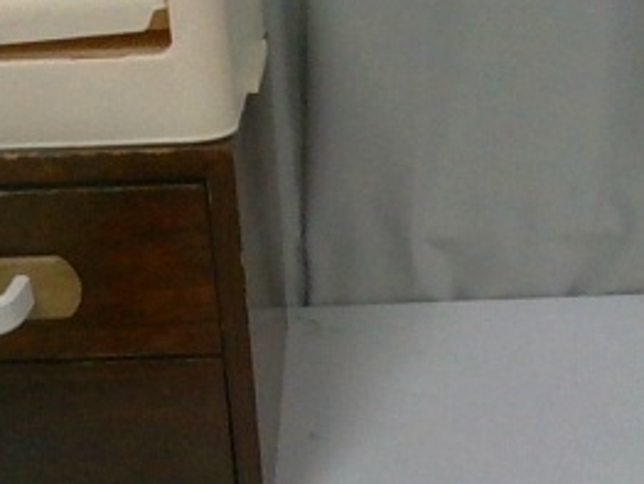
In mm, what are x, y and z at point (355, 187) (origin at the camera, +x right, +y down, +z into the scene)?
(23, -36, 687)

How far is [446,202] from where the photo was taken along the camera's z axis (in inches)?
27.36

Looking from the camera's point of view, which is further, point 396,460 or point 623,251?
point 623,251

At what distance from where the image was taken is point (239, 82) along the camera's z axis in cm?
43.7

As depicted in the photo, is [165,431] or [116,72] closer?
[116,72]

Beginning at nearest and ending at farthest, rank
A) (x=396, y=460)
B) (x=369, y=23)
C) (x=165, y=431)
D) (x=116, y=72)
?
(x=116, y=72), (x=165, y=431), (x=396, y=460), (x=369, y=23)

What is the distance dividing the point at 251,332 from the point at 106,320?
65 mm

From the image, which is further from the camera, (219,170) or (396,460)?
(396,460)

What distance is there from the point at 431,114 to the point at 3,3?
0.339 m

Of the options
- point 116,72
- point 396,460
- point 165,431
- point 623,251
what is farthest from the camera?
point 623,251

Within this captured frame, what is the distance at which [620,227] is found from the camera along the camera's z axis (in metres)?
0.705

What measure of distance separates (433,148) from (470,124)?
0.096ft

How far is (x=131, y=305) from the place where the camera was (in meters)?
0.427

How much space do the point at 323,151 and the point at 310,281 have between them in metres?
0.101

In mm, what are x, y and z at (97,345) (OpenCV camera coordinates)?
(-100, 46, 435)

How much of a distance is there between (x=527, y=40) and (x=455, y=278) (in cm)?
17.7

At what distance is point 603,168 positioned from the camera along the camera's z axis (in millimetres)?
684

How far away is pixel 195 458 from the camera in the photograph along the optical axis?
0.461m

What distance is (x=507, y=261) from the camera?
71.7 centimetres

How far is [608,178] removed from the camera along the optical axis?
688mm

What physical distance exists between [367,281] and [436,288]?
0.170 ft

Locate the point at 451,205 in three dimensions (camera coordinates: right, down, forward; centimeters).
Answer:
(9.0, -2.4, 69.5)

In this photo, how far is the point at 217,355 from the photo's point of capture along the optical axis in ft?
1.438
